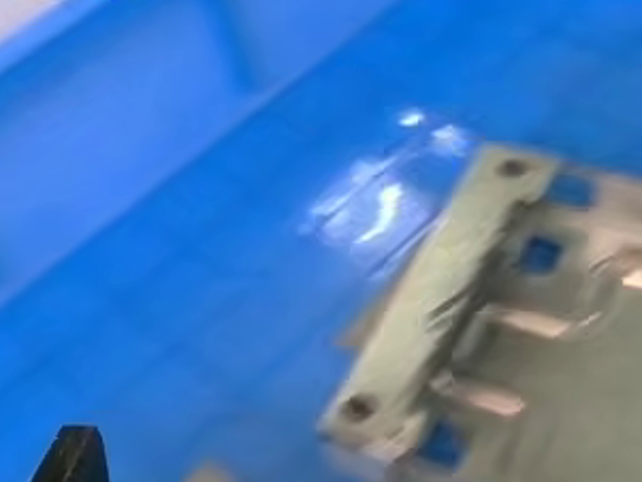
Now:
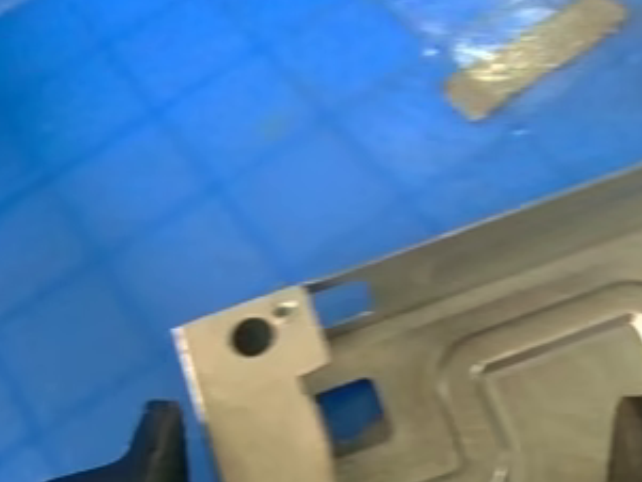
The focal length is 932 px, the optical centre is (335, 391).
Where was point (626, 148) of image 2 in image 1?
out of view
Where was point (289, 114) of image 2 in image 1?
out of view
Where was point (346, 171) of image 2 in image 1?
out of view
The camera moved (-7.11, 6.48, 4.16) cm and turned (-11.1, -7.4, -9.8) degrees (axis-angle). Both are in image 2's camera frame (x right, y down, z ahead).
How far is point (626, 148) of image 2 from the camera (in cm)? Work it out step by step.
Match in image 1: out of view, so can't triangulate
Depth ≈ 20.8 cm
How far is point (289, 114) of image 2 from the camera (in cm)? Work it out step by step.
Match in image 1: out of view, so can't triangulate
Depth ≈ 22.6 cm
